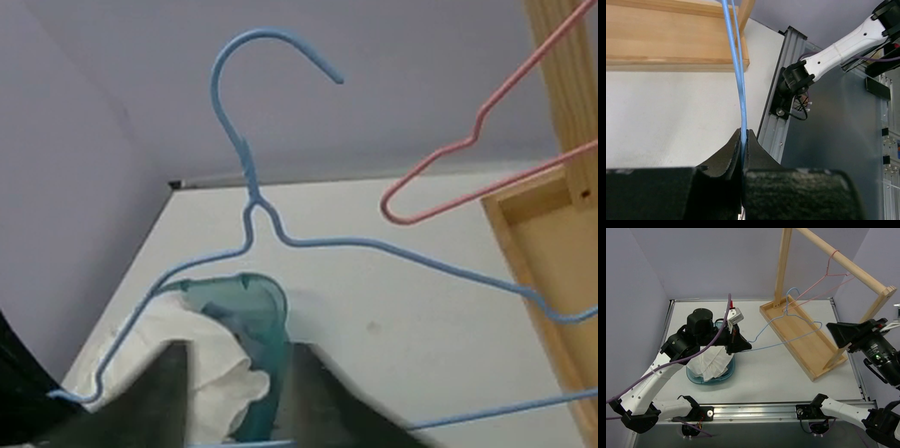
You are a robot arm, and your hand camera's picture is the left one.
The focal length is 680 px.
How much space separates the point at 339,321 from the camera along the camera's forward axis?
86.2 centimetres

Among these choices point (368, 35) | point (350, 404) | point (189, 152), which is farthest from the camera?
point (189, 152)

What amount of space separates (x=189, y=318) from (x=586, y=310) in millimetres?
425

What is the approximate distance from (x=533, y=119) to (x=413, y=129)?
6.37 inches

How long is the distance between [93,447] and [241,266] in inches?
36.76

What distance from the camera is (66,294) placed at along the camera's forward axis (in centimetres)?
108.8

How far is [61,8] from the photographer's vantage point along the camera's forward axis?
1.02 meters

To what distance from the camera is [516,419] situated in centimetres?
68.0

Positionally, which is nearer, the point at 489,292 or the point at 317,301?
the point at 489,292

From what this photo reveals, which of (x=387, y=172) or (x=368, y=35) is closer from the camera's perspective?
(x=368, y=35)

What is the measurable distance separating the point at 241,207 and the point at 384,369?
43.2 cm

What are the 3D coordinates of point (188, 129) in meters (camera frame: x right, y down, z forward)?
(-0.190, -0.161, 1.154)

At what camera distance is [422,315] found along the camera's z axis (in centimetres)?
81.7

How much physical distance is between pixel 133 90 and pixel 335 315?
53.0 centimetres

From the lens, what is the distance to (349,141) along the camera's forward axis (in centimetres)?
104.5

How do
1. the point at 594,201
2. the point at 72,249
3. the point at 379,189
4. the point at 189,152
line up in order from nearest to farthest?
the point at 594,201
the point at 379,189
the point at 72,249
the point at 189,152

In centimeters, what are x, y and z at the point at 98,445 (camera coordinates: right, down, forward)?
(-2.6, 2.9, 8.4)

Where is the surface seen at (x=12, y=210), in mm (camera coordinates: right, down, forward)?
(-439, -22, 1006)

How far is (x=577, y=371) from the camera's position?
2.103 ft

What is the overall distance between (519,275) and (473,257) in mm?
109

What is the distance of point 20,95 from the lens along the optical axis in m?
1.02

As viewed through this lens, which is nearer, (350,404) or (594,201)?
(350,404)

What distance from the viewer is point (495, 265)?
0.82 metres
